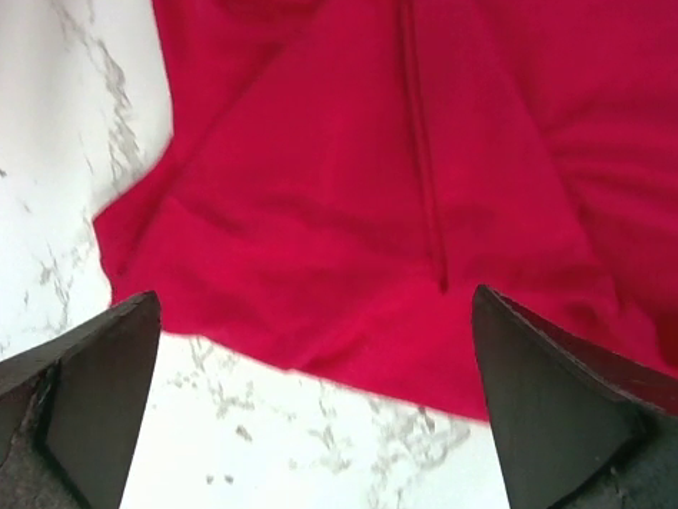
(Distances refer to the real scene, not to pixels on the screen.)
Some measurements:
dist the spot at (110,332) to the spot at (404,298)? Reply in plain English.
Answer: About 16.5 centimetres apart.
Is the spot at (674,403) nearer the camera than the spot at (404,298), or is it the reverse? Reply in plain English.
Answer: I'd say the spot at (674,403).
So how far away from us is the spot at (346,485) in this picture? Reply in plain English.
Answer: The depth is 30.7 centimetres.
